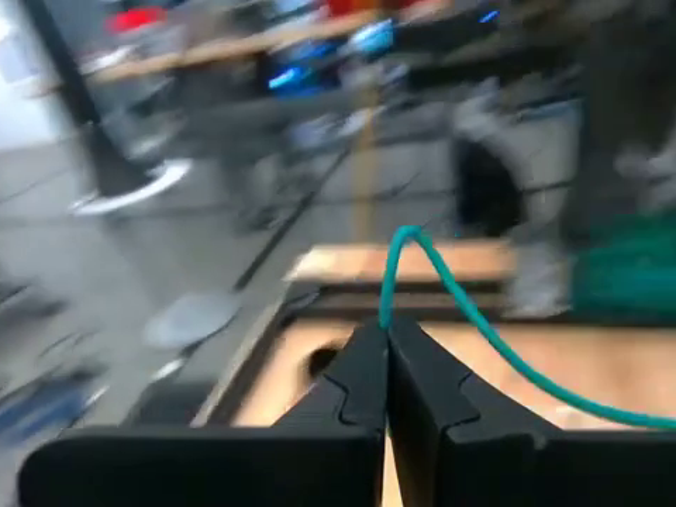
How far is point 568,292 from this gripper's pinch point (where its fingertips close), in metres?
0.445

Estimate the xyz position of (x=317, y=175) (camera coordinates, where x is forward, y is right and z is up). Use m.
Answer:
(3.114, -0.138, 0.530)

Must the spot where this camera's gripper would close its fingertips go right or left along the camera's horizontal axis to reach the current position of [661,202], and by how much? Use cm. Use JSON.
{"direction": "right", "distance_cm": 26.8}

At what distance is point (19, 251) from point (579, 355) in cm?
363.7

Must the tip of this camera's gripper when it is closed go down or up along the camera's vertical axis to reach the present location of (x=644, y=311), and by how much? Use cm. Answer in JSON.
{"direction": "down", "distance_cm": 4.0}

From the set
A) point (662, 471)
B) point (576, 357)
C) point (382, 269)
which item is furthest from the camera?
point (382, 269)

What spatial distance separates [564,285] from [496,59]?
1.305 feet

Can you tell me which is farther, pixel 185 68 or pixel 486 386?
pixel 185 68

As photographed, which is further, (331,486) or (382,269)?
(382,269)

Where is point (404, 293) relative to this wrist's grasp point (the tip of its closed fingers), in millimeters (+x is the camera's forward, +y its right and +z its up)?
(472, 73, -31)

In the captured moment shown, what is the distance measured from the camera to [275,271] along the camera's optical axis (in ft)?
7.206

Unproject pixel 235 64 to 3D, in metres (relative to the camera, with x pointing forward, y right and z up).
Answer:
(2.275, -0.506, 0.939)

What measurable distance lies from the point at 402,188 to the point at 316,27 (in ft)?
3.440

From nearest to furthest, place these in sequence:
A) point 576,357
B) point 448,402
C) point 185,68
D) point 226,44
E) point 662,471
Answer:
point 662,471 < point 448,402 < point 576,357 < point 226,44 < point 185,68

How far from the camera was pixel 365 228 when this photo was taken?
236.0 centimetres

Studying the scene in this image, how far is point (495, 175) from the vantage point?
5.805 feet

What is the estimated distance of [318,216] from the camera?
2.631 m

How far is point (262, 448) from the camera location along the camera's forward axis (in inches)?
1.33

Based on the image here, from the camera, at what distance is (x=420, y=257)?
658 mm

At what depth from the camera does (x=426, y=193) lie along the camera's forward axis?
2551mm

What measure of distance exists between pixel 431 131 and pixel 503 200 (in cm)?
51.4

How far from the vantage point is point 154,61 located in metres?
2.337

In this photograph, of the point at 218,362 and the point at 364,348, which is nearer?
the point at 364,348

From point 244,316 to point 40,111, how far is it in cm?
368.0

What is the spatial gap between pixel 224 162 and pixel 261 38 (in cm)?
77.3

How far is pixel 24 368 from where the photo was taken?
1.972 meters

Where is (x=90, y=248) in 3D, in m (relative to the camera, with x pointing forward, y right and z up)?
(2.946, -1.588, 0.031)
